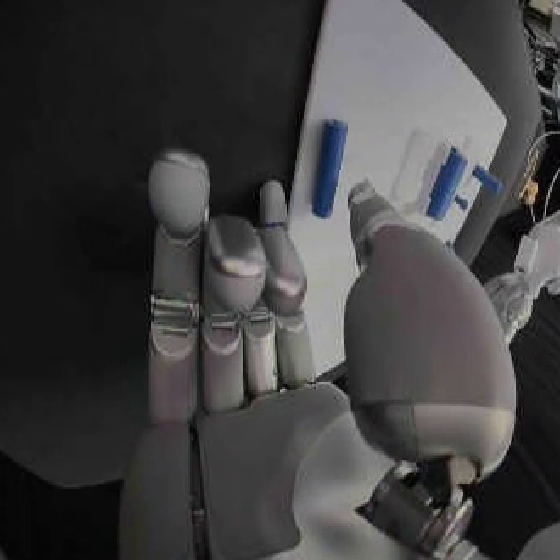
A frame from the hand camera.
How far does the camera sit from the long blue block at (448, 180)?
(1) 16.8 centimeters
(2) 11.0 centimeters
1
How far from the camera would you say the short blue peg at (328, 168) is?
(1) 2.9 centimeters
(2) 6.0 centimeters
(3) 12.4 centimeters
3
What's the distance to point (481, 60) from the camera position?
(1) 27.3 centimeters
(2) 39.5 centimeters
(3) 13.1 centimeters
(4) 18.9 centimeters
3
